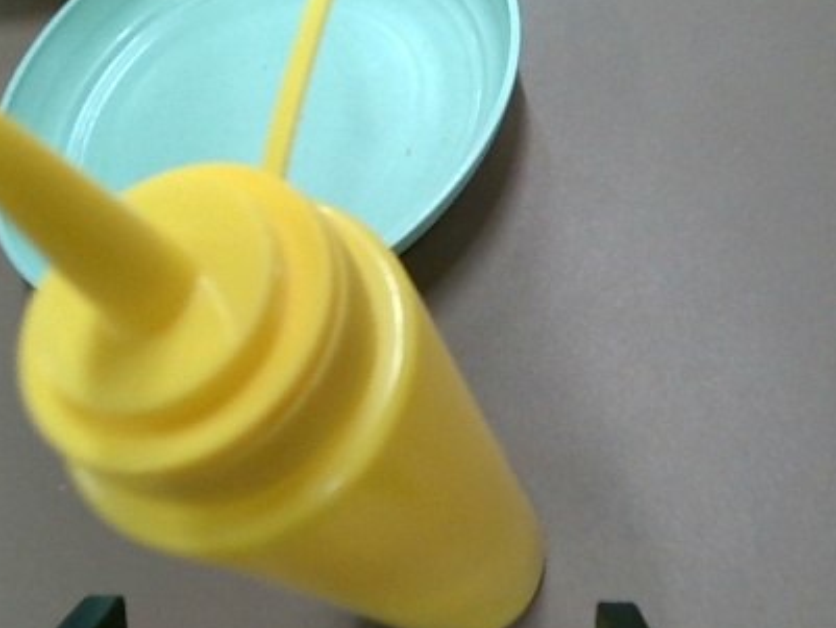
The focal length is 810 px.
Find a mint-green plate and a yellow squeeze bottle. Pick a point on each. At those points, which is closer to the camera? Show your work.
Mint-green plate: pixel (151, 78), depth ≈ 32.2 cm
Yellow squeeze bottle: pixel (242, 384), depth ≈ 8.0 cm
Compare the depths: 8.0 < 32.2
Answer: yellow squeeze bottle
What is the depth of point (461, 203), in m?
0.27
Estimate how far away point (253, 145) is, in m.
0.29
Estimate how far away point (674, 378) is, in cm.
22.5
